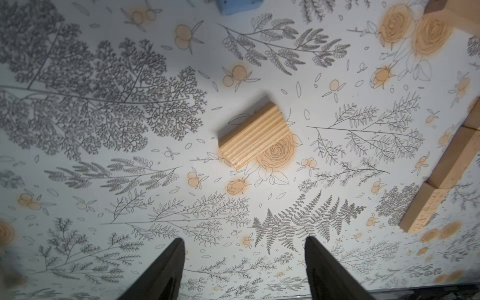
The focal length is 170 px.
How wide is the loose ridged tan block located at (x=255, y=138), so I know how far to open the claw (cm)? No need to be exact. Return JSON. -> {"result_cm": 3}
Along the viewing direction, how far away is the loose ridged tan block located at (x=255, y=138) (cm)? No need to be exact. Return JSON. -> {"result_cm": 15}
How big is the loose ridged tan block located at (x=255, y=138) along its longest side (cm)? No need to be exact. Return JSON. -> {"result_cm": 6}
